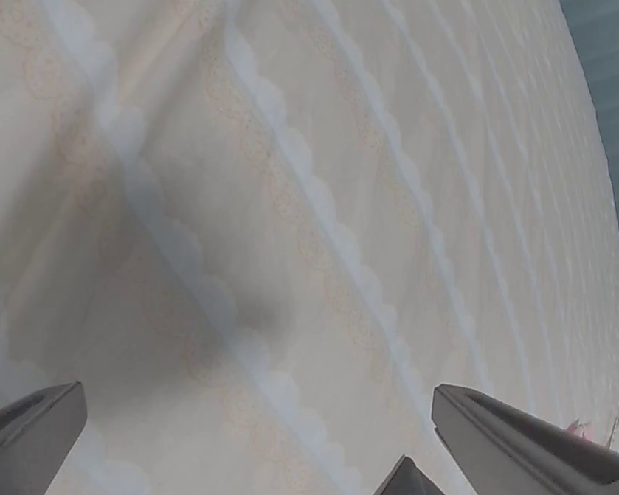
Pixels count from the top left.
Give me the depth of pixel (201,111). 145 millimetres.
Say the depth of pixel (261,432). 167 millimetres.
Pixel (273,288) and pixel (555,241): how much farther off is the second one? 313 millimetres.
